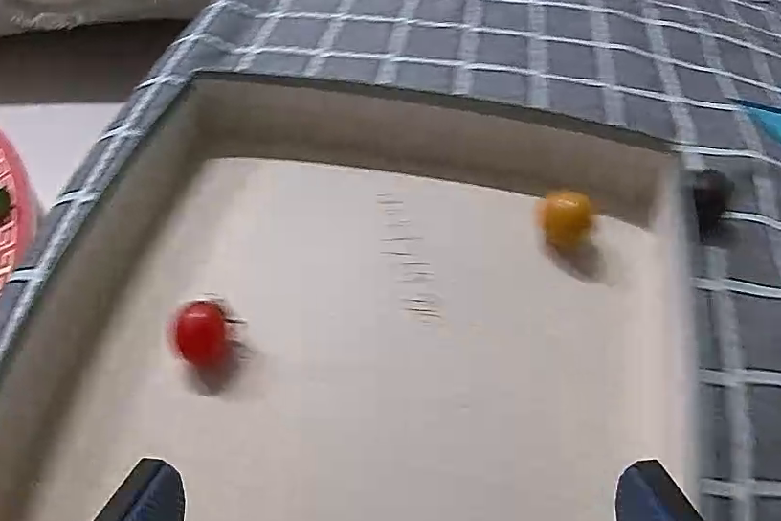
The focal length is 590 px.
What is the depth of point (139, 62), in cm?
118.0
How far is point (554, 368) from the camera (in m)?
0.192
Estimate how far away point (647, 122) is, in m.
0.271
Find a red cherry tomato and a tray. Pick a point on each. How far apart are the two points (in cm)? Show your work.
Red cherry tomato: at (198, 332), depth: about 18.0 cm
Tray: at (411, 453), depth: about 17.5 cm
Difference in the image plane: about 7.6 cm
Depth difference = 18.0 - 17.5 = 0.5 cm
Straight-line distance = sqrt(difference in the image plane^2 + depth difference^2) = sqrt(7.6^2 + 0.5^2) = 7.6 cm
